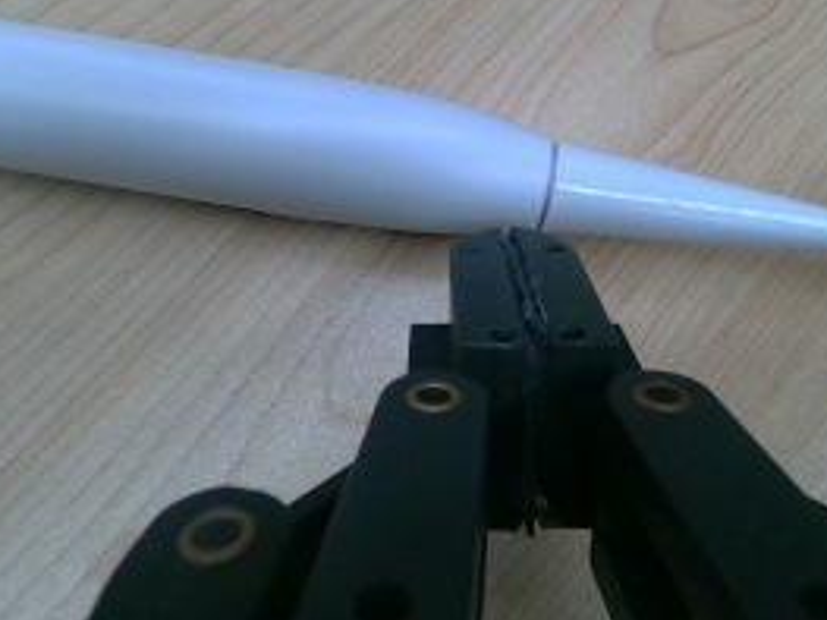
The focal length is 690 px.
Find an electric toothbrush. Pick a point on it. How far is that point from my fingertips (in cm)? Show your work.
Where the fingertips would meet: pixel (495, 261), depth ≈ 11.2 cm
Electric toothbrush: pixel (237, 140), depth ≈ 11.4 cm
Ahead = object depth - fingertip depth = 11.4 - 11.2 = 0.2 cm
Right of the fingertips ≈ -4.3 cm
Down from the fingertips ≈ -2.0 cm
Straight-line distance = sqrt(ahead^2 + right^2 + down^2) = sqrt(0.2^2 + (-4.3)^2 + (-2.0)^2) = 4.7 cm
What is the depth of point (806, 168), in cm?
13.5
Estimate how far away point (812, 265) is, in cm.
12.8
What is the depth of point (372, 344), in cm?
11.8
